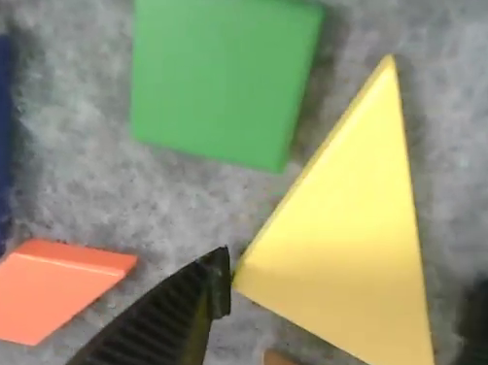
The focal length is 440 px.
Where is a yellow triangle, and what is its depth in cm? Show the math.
Location: (353, 241)
Edges: (248, 245), (417, 224)
Size in pixels = √((417 − 248)² + (245 − 224)²) = 170 px
Physical size ≈ 4.1 cm
Distance = focal length × physical size / size in pixels = 440 × 4.1 / 170 = 10.6 cm
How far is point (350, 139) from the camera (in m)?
0.092
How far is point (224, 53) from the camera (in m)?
0.086
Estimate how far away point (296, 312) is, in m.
0.118
